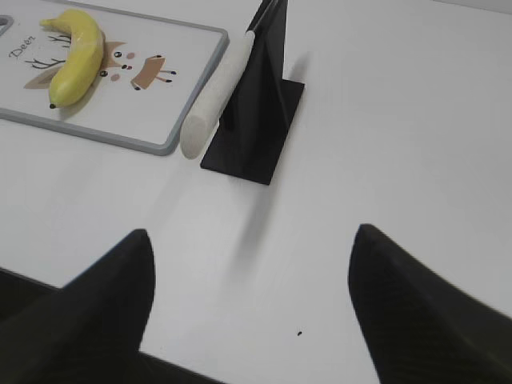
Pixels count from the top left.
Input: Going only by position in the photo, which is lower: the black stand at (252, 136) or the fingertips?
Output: The fingertips
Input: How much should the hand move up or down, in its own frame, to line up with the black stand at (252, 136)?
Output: Down: 5.6 centimetres
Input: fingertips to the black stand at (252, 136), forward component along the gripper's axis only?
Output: 28.5 centimetres
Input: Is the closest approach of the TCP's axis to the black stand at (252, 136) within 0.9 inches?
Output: No
